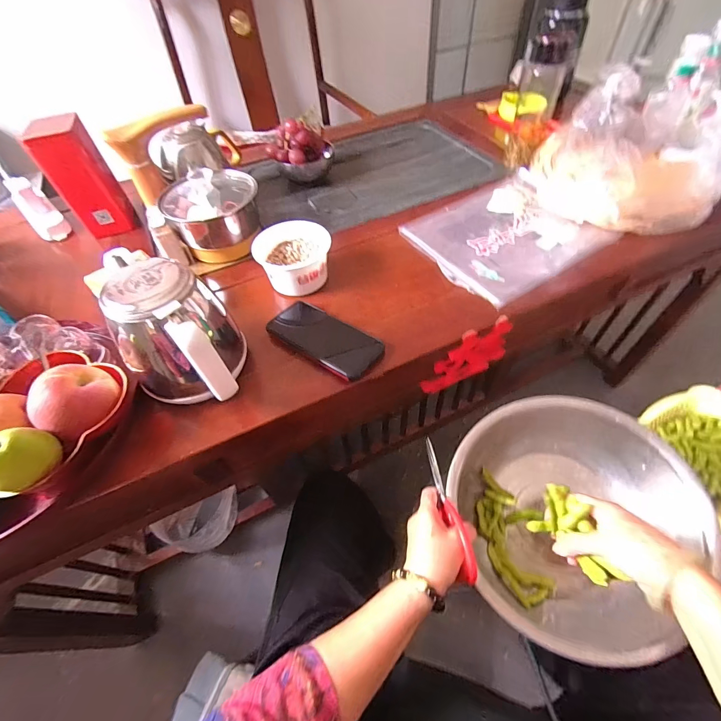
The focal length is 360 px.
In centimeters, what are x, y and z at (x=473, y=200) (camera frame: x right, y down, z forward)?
(22.1, -31.1, 70.5)

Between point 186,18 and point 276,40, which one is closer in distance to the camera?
point 186,18

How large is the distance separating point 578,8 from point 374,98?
3.689 feet

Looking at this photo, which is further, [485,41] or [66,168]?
[485,41]

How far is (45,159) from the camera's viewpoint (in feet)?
1.97

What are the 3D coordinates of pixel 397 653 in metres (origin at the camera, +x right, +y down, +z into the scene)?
(0.036, 0.280, 0.346)

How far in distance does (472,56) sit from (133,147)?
7.400 ft

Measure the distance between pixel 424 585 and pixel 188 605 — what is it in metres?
0.92

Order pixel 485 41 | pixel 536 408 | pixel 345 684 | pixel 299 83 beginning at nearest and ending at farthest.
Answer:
pixel 345 684 → pixel 536 408 → pixel 299 83 → pixel 485 41

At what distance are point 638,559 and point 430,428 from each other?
0.82 meters

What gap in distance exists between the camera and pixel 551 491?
408 millimetres

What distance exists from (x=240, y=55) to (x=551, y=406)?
66.07 inches

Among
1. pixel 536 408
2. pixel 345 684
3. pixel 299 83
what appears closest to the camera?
pixel 345 684

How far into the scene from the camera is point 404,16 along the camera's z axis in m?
1.56

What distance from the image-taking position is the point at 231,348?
0.47m

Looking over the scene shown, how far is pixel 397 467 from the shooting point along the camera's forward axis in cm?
113.1

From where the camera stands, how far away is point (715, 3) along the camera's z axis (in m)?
1.37

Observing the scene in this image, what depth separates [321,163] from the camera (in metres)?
0.81

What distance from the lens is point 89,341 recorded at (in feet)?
1.65

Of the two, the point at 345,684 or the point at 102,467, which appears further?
the point at 102,467

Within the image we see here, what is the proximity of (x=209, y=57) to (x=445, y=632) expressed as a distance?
2.06m

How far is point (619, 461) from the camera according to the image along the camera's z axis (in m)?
0.48

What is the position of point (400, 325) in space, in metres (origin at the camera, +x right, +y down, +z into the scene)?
(0.058, -0.051, 0.523)
